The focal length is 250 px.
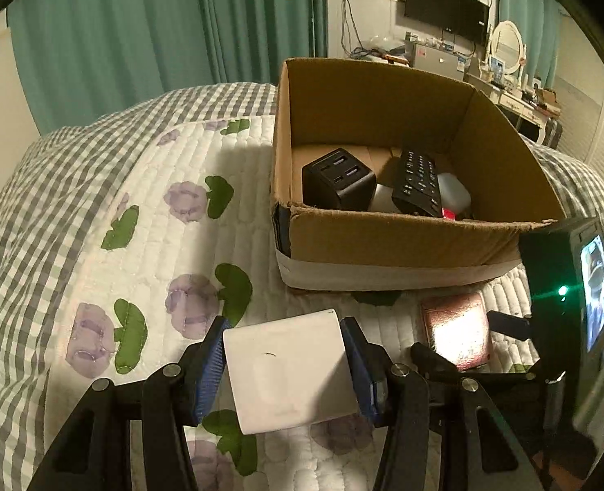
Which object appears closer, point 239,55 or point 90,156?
point 90,156

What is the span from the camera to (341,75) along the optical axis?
0.661 feet

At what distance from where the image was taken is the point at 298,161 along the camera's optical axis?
25.9cm

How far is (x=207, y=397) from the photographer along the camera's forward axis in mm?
70

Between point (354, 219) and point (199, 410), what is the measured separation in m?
0.09

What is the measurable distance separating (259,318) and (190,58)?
1.85 m

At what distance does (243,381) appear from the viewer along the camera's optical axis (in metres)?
0.09

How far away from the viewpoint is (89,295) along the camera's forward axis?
121 mm

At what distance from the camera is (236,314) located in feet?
0.56

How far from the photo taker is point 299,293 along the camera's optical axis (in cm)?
19.2

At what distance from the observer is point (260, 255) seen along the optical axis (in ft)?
0.65

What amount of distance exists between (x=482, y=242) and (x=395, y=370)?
0.09m

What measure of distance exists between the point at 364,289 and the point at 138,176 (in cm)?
23.0

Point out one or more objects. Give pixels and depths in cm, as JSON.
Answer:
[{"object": "flat white square box", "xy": [290, 371], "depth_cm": 8.9}, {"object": "black USB charger cube", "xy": [337, 179], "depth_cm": 16.7}, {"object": "cardboard box", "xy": [396, 240], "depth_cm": 11.3}, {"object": "black remote", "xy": [417, 181], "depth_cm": 18.1}]

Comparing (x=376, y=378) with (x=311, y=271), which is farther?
(x=311, y=271)

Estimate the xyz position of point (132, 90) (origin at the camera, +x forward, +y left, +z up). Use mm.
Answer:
(794, 752, 732)

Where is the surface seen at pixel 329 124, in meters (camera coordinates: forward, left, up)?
(0.254, -0.032, 0.133)

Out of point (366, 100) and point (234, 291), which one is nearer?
point (234, 291)
